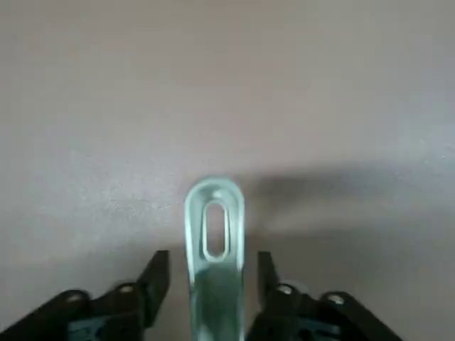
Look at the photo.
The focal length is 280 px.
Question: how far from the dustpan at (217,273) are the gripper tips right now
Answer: 0.7 centimetres

